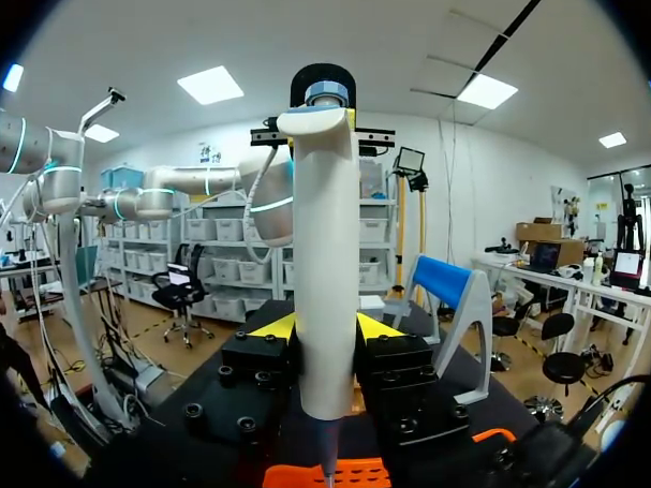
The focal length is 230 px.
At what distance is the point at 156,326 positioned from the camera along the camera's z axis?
6.281 ft

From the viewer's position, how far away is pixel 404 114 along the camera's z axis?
2526 millimetres

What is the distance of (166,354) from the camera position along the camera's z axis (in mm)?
1466

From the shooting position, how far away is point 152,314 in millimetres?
2181

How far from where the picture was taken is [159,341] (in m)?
1.637

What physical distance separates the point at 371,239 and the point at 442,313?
142.2cm

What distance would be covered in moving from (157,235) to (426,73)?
355.9 cm

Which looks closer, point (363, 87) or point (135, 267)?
point (363, 87)

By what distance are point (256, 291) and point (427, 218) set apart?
2.211 meters

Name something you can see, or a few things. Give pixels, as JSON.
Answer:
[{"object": "pipette", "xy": [326, 250]}]

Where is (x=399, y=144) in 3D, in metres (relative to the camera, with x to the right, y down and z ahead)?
(0.935, -1.252, 2.555)

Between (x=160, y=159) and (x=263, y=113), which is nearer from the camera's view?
(x=263, y=113)

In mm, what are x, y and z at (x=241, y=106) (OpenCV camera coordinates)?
(-1067, -1716, 2335)

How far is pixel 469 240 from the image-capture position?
255.4cm

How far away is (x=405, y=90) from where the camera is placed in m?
1.962

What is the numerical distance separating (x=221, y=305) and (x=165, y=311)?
1.042 metres

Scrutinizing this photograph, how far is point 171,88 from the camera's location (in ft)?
5.314

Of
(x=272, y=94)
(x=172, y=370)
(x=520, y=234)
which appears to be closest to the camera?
(x=172, y=370)
